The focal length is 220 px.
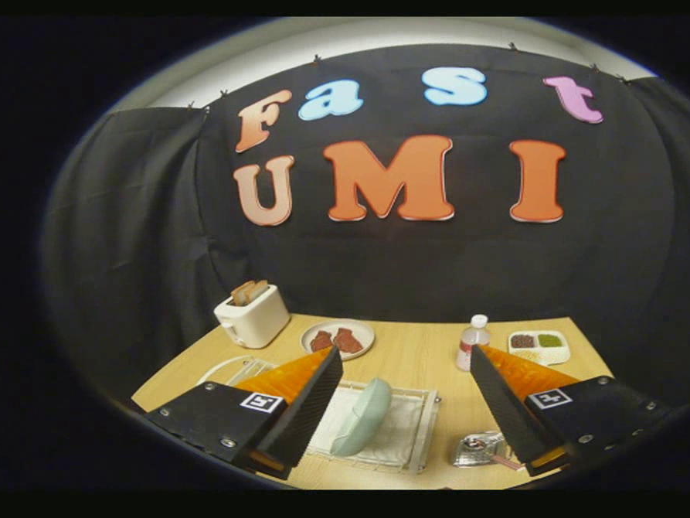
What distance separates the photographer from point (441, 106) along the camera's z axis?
1.303 feet

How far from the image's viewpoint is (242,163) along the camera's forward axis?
2.260ft

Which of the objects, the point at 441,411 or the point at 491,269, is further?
the point at 491,269

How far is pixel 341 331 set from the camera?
62.4cm

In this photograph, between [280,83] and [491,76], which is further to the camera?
[280,83]

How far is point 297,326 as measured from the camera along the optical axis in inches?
26.72

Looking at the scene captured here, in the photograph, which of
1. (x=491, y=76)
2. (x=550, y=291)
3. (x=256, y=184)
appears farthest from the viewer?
(x=256, y=184)

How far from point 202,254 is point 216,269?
3.43 inches

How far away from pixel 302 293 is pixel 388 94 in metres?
0.693

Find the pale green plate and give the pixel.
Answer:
(362, 417)

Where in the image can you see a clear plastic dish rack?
(412, 431)

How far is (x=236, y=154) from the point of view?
68.7 centimetres

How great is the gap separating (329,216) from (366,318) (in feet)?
1.157

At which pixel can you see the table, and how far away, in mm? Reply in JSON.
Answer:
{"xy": [429, 354], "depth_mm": 503}

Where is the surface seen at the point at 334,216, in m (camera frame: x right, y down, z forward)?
(-0.033, -0.121, 0.618)

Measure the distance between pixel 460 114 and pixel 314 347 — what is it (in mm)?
728

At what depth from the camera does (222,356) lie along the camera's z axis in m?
0.555

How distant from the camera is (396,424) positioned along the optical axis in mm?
321

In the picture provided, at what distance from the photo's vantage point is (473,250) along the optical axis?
19.61 inches

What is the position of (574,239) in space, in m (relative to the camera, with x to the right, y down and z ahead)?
(0.643, -0.048, 0.349)
